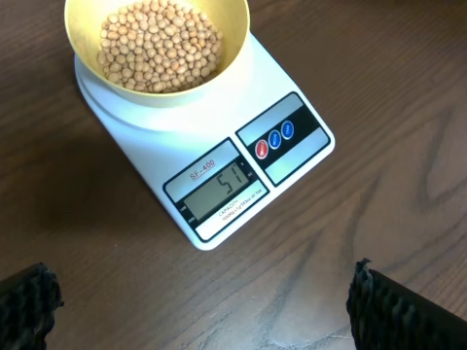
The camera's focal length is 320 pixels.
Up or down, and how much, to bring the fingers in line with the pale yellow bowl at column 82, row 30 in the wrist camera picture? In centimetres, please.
7 centimeters up
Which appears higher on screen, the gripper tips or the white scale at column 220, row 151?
the white scale at column 220, row 151
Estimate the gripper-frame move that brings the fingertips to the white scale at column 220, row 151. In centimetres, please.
1 centimeter right; 2 centimeters down; 16 centimeters forward
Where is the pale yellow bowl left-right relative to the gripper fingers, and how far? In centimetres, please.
8 centimeters left
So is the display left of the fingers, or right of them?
right
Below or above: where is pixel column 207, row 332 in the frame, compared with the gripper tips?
below
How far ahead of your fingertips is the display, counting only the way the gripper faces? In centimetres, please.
~15 centimeters
